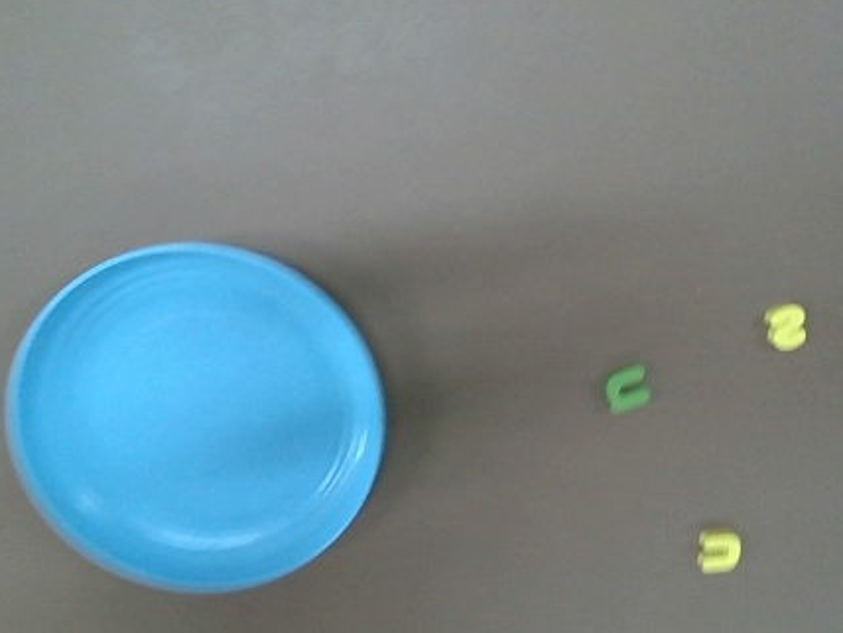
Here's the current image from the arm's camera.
What depth would a depth sensor at the camera report for the blue plate at <197, 395>?
[1] 21.3 centimetres
[2] 42.4 centimetres
[3] 10.7 centimetres
2

Find the true width of the blue plate at <197, 395>.
[1] 42.2 centimetres
[2] 19.8 centimetres
2

